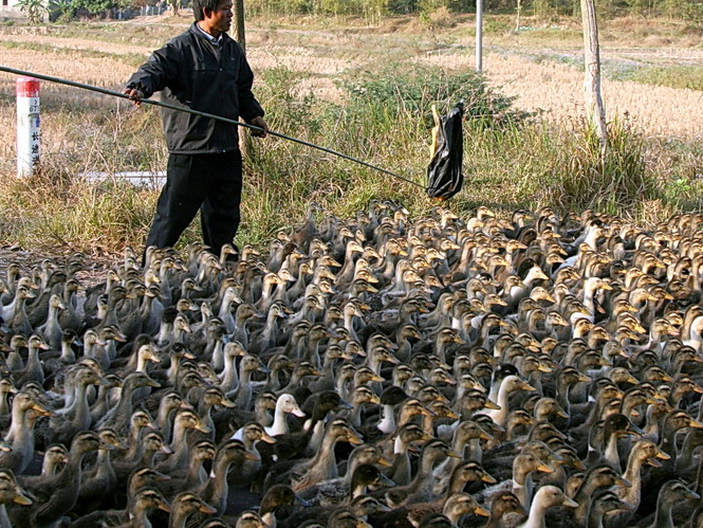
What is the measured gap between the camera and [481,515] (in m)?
5.28

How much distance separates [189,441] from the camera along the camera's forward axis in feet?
18.5

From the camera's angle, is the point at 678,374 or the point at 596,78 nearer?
the point at 678,374

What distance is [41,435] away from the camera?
598cm

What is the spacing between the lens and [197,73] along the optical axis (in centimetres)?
897

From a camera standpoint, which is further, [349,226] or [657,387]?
[349,226]

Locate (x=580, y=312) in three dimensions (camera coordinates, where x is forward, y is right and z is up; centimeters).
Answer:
(797, 163, -35)

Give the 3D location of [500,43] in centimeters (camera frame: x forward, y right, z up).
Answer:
(4478, 595, 878)

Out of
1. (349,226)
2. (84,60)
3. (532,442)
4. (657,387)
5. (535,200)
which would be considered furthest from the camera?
(84,60)

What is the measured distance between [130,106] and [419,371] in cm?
1375

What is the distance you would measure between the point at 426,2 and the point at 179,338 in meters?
52.6

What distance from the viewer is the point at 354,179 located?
40.2ft

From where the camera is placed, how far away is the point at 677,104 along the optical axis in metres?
23.8

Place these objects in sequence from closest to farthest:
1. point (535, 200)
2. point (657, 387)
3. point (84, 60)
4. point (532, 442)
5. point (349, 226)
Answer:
point (532, 442)
point (657, 387)
point (349, 226)
point (535, 200)
point (84, 60)

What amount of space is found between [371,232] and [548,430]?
4897mm

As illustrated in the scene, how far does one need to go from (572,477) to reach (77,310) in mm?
4368

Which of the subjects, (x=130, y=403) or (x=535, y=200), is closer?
(x=130, y=403)

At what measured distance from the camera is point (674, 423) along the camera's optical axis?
5.99 meters

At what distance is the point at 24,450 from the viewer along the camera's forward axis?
18.5 feet

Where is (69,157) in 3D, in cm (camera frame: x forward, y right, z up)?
(1257, -318, 120)

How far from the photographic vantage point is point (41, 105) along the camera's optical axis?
23.0 meters

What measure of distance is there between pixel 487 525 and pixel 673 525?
0.90 m

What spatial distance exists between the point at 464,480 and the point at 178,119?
4.79m
